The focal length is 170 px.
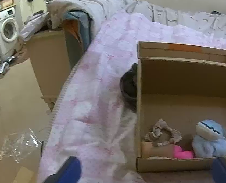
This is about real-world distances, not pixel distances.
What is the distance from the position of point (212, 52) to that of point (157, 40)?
375 mm

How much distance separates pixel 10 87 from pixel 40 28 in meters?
1.092

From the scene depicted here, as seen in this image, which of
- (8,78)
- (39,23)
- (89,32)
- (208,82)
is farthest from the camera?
(8,78)

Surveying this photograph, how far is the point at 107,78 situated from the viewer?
47.0 centimetres

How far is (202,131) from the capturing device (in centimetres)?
22.5

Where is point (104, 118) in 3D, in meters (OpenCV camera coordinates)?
(-0.019, 0.059, 0.366)

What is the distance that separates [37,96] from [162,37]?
1.103 m

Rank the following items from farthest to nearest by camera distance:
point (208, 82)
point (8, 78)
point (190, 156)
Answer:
point (8, 78)
point (208, 82)
point (190, 156)

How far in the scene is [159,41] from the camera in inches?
30.12

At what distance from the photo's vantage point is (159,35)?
807 mm

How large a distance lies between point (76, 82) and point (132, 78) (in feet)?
0.559

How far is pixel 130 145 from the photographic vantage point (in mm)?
300

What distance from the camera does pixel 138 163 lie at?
0.210 metres

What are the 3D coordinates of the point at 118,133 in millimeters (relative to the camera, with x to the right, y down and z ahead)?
(10, 86, 333)

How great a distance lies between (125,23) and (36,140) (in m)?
0.873

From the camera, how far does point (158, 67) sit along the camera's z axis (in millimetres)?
304

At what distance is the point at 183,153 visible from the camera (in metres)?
0.241

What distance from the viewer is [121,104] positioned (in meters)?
0.398

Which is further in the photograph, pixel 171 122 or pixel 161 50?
pixel 161 50

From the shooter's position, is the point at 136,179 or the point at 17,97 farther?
the point at 17,97

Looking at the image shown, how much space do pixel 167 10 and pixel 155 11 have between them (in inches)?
6.02

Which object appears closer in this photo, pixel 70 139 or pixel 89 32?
pixel 70 139

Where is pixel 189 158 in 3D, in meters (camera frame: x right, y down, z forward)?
(0.122, 0.109, 0.231)
